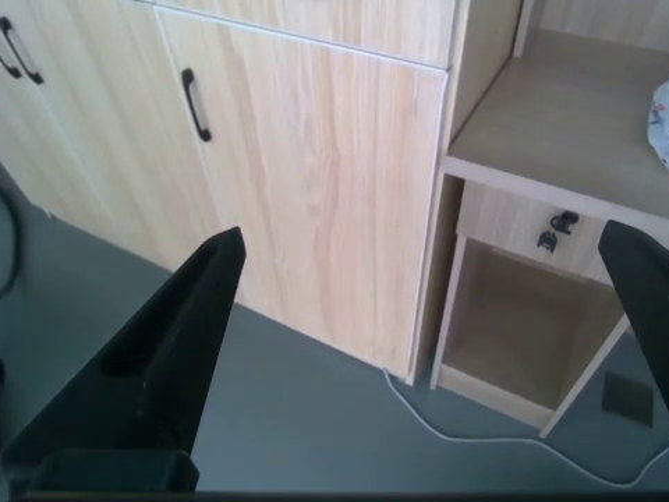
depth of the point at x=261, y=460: 97.6 centimetres
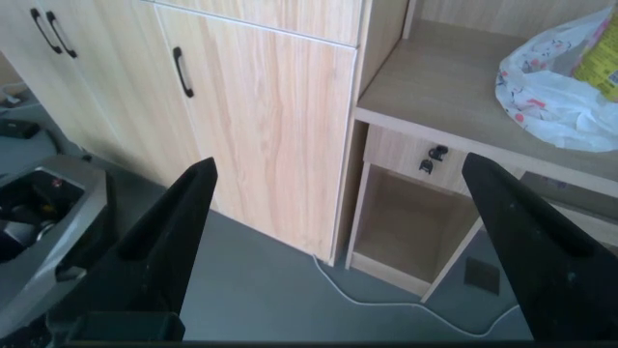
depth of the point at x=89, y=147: 124.8 centimetres
